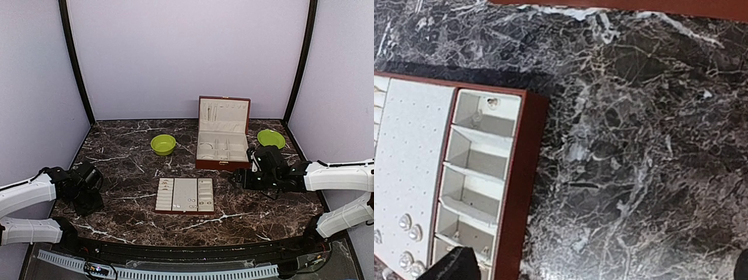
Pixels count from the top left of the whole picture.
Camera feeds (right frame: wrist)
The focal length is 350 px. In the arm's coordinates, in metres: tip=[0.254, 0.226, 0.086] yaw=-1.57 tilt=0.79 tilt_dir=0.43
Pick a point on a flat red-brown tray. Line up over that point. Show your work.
Flat red-brown tray: at (413, 154)
Where the gripper would land: (668, 233)
Gap right in the picture ~ -0.173 m
Gap up in the picture ~ 0.040 m
Picture right, in the arm's axes = (cos(yaw), sin(yaw)) = (cos(-1.57), sin(-1.57)) = (0.001, -1.000)
Picture up, in the arm's axes = (-sin(yaw), cos(yaw)) = (1.000, 0.001)
Move = gap right * picture right + gap up * picture up = -0.173 * (0.001, -1.000) + 0.040 * (1.000, 0.001) = (0.040, 0.173) m
Goal = tip + move = (0.254, 0.226) + (0.040, 0.173) = (0.294, 0.399) m
Length of the move = sqrt(0.040**2 + 0.173**2) = 0.178 m
Already lined up (within 0.02 m)? 0.178 >= 0.02, so no
